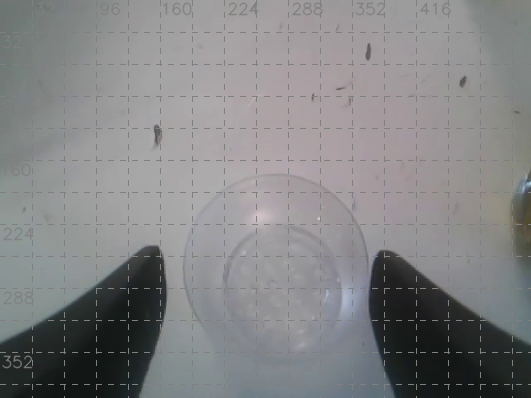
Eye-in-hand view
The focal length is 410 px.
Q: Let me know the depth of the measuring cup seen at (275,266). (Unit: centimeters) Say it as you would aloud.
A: twenty-one centimetres
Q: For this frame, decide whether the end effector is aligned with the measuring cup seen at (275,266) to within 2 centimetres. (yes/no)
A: no
